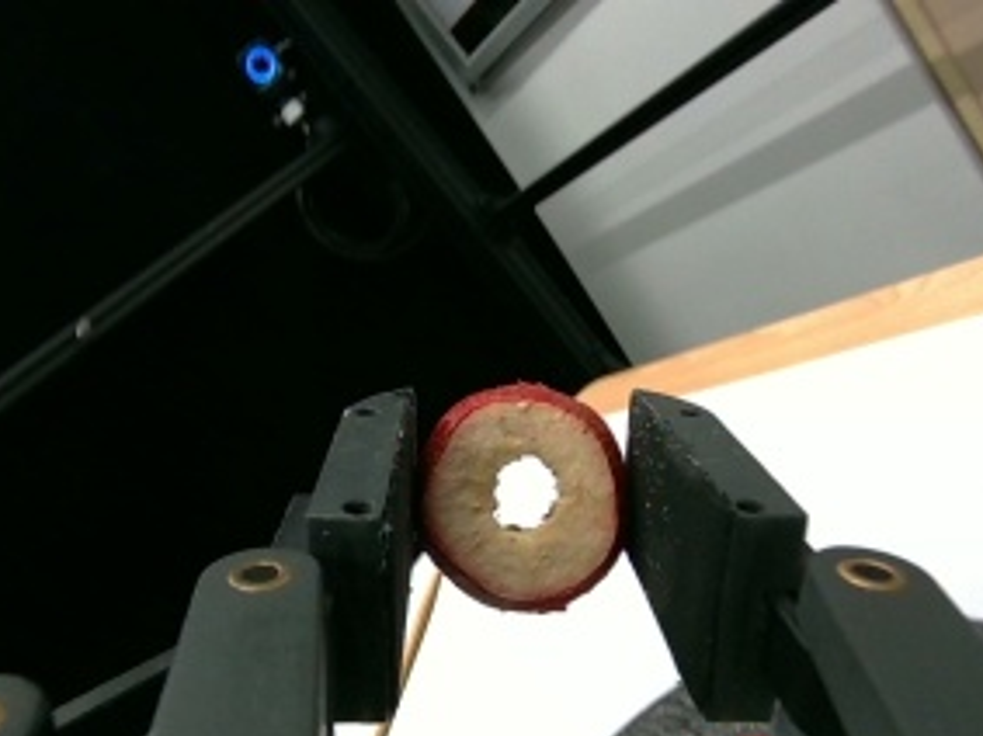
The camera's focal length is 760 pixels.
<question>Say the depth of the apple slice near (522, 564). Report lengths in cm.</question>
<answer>10.5 cm.</answer>
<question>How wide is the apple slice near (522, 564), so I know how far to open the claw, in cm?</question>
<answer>2.8 cm.</answer>
